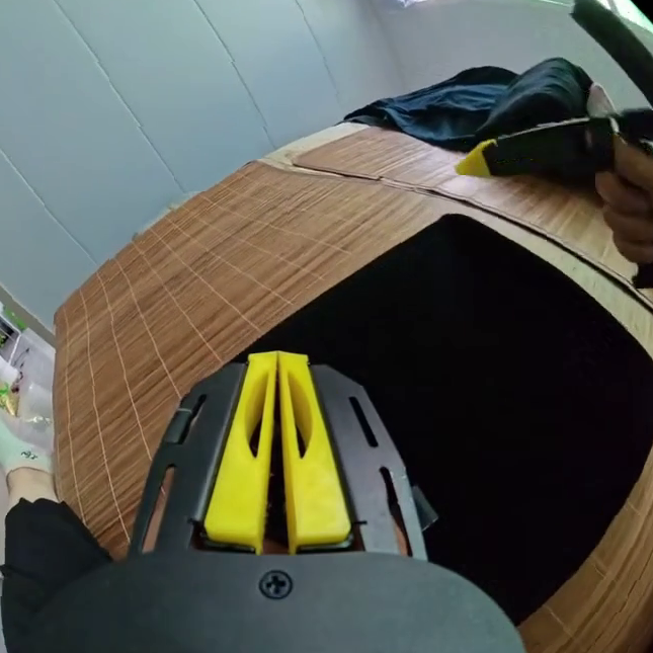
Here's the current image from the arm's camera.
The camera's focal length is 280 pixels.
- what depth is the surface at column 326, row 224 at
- The distance from the camera to the surface at column 326, row 224 is 0.530 m.
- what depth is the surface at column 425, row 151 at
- The distance from the camera to the surface at column 425, row 151 is 0.697 m.
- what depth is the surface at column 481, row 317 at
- The distance from the camera to the surface at column 481, row 317 is 0.232 m.
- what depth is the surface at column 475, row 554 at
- The distance from the camera to the surface at column 475, row 554 is 0.133 m.
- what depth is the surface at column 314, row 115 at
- The distance from the camera to the surface at column 314, row 115 is 1.620 m.
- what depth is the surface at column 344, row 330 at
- The distance from the camera to the surface at column 344, row 330 is 0.251 m.
